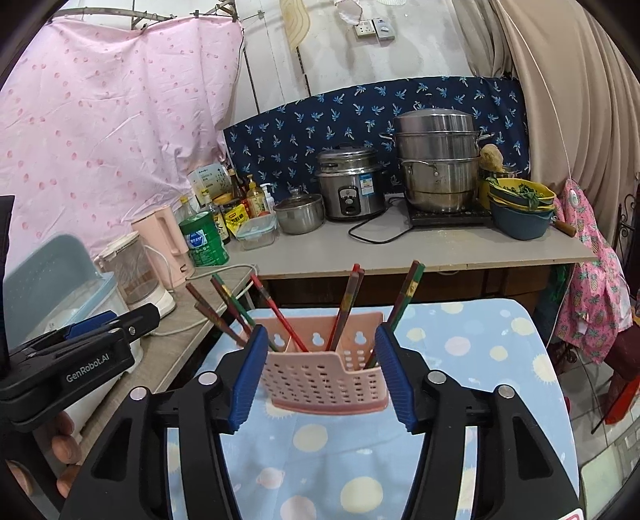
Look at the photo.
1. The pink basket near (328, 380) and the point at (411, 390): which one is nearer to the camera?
The point at (411, 390)
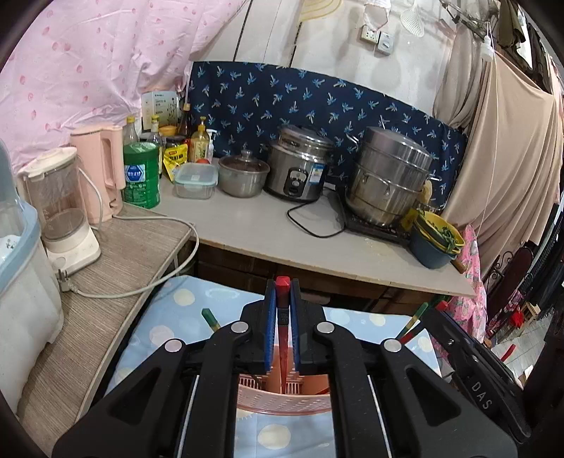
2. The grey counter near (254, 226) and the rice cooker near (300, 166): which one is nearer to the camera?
The grey counter
